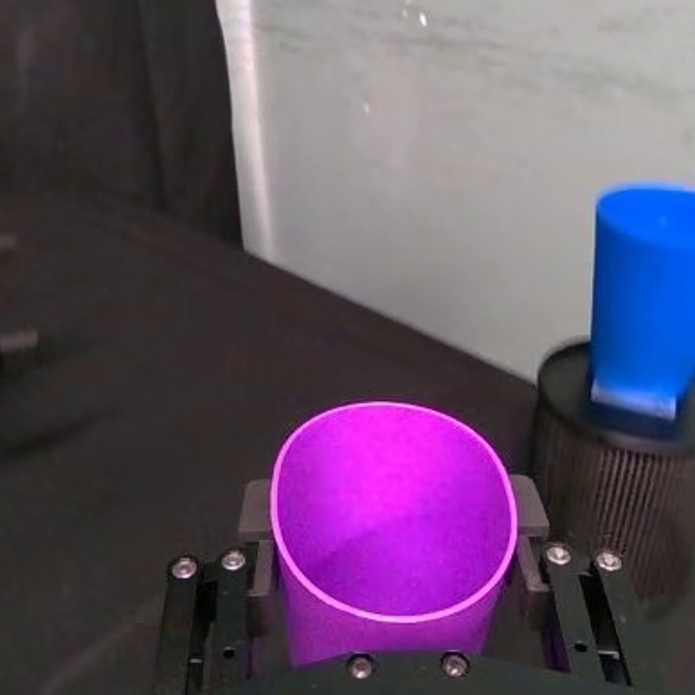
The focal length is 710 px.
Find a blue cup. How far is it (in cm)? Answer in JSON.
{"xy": [672, 245], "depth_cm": 26.7}
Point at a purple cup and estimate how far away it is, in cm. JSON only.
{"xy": [393, 497], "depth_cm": 17.2}
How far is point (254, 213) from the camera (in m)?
1.136
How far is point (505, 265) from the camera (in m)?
0.808
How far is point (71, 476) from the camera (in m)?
0.406
